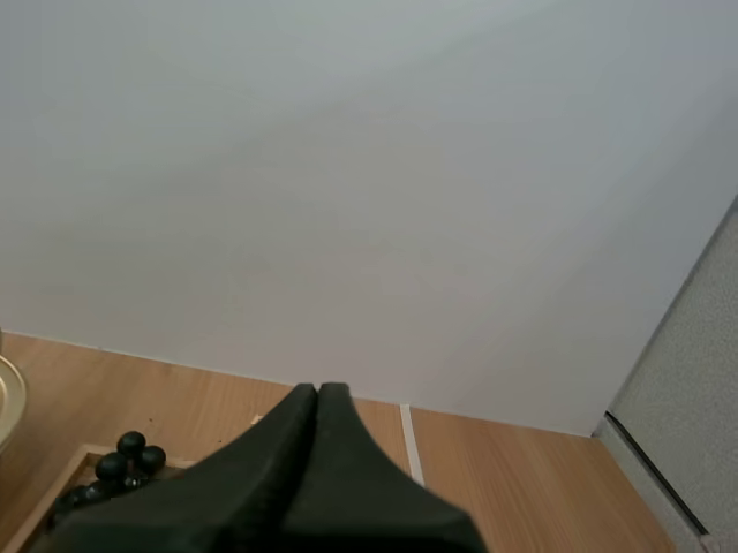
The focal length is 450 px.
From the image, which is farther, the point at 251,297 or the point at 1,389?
the point at 251,297

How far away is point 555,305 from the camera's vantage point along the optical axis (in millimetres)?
500

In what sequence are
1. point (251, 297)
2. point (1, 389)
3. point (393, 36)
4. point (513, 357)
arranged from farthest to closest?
1. point (513, 357)
2. point (251, 297)
3. point (393, 36)
4. point (1, 389)

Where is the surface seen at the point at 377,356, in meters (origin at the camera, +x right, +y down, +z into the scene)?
(0.007, 0.087, 0.513)

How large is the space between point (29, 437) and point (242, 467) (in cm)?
41.5

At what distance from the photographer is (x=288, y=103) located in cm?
39.3

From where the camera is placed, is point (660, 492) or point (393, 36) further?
point (660, 492)

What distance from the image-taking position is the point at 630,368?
0.54 m

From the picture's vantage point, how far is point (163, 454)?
0.34 meters

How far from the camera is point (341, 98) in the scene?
39.4cm

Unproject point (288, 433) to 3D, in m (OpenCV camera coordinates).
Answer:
(-0.015, 0.029, 0.083)

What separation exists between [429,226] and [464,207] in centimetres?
3.9

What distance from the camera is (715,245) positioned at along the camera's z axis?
18.66 inches

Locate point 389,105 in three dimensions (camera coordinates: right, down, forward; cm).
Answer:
(1.5, -15.7, 39.9)

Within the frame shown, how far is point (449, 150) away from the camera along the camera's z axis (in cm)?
41.9

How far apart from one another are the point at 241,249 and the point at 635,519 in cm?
50.4

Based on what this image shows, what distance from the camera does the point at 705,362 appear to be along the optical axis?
462 millimetres

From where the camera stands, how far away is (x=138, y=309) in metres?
0.47

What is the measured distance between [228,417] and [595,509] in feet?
1.30

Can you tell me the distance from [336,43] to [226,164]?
0.474 ft

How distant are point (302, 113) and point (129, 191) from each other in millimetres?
180

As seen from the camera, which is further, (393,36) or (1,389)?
(393,36)

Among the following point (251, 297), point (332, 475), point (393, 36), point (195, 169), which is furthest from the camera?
point (251, 297)
